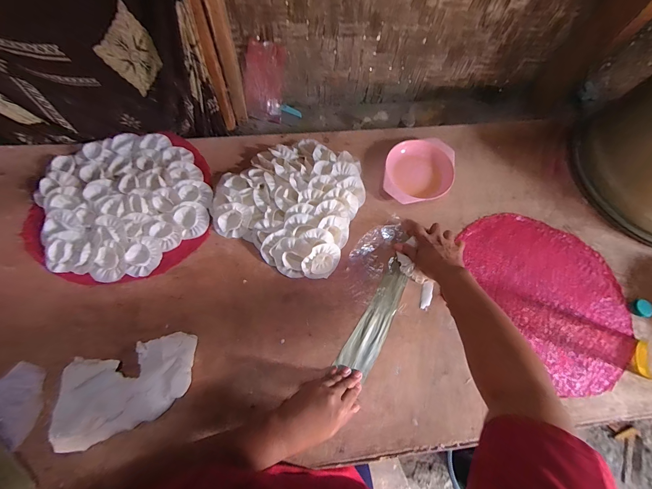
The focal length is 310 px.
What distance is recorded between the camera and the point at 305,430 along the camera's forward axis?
41.6 centimetres

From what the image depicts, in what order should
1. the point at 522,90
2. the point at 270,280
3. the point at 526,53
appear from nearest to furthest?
the point at 270,280, the point at 526,53, the point at 522,90

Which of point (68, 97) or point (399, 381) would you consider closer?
point (399, 381)

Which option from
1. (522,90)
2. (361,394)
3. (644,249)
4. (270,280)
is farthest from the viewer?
(522,90)

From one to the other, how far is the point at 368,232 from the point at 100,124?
60.6cm

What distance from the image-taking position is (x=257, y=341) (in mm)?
523

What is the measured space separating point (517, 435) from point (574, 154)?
27.37 inches

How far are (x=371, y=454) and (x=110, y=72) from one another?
0.794 metres

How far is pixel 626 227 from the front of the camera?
0.636 meters

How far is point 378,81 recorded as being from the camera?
2.676 ft

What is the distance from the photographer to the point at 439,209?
659mm

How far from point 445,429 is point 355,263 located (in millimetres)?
308

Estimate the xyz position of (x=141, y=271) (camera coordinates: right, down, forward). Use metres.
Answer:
(-0.333, 0.048, 0.551)

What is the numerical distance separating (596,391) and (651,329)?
0.171 meters

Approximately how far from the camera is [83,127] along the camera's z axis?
2.116ft

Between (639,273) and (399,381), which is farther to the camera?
(639,273)

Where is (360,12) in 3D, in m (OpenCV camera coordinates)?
(0.075, -0.496, 0.654)

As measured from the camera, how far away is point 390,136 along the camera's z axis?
2.357 ft

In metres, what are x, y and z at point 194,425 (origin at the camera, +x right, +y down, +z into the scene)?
(-0.200, 0.275, 0.464)

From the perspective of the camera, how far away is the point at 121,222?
0.565m

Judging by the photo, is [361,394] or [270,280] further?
[270,280]

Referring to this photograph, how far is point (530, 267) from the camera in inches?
24.14

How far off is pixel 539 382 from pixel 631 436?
1.681 meters
